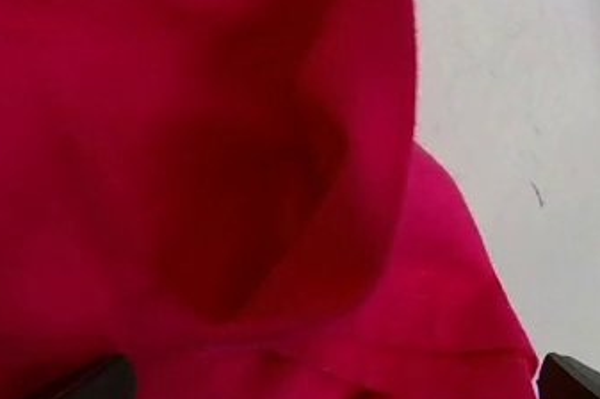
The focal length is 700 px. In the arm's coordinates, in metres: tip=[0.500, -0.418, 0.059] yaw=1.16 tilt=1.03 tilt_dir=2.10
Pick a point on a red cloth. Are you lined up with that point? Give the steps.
Red cloth: at (93, 91)
Where the gripper would land if it went straight down: (256, 352)
Error right in the image ≈ -0.035 m
Error up in the image ≈ 0.057 m
Image right, in the arm's axes = (cos(yaw), sin(yaw)) = (cos(1.16), sin(1.16)) = (0.399, 0.917)
Image up, in the arm's axes = (-sin(yaw), cos(yaw)) = (-0.917, 0.399)
Move = error right * image right + error up * image up = -0.035 * (0.399, 0.917) + 0.057 * (-0.917, 0.399) = (-0.066, -0.009) m
Target = tip + move = (0.500, -0.418) + (-0.066, -0.009) = (0.434, -0.427) m
Length of the move = sqrt((-0.066)^2 + (-0.009)^2) = 0.067 m
Lined up (within 0.02 m)? 0.067 >= 0.02, so no
